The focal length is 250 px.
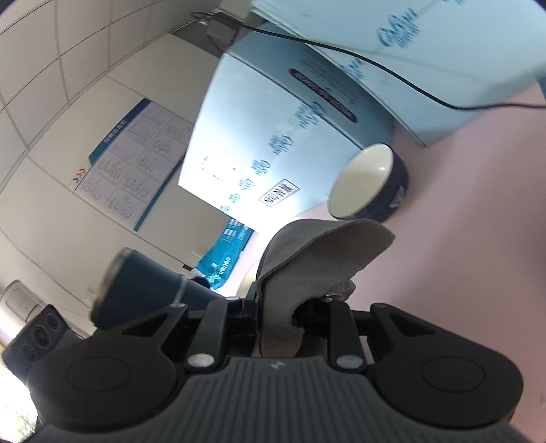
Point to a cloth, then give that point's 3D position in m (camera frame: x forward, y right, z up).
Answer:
(317, 266), at (0.108, 0.017, -0.017)

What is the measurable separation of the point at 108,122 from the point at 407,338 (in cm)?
256.2

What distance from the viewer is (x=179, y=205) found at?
77.11 inches

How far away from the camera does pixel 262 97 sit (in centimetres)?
30.7

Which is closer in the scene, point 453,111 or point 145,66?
point 453,111

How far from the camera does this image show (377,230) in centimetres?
11.0

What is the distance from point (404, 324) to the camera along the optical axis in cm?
7.4

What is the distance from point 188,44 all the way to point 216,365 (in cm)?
358.2

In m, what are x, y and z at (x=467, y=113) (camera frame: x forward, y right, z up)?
(0.209, 0.219, 0.131)

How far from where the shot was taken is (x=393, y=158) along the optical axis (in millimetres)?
250

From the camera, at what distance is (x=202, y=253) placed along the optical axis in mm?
1935

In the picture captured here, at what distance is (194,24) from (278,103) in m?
3.82

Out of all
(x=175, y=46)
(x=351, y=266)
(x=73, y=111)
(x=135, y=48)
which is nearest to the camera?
(x=351, y=266)

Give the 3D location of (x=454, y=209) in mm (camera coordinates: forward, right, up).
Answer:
(199, 169, 17)

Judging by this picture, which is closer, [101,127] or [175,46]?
[101,127]

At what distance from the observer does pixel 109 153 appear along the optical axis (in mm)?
1762

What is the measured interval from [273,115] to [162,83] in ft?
8.55

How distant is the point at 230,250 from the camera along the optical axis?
78.1 centimetres
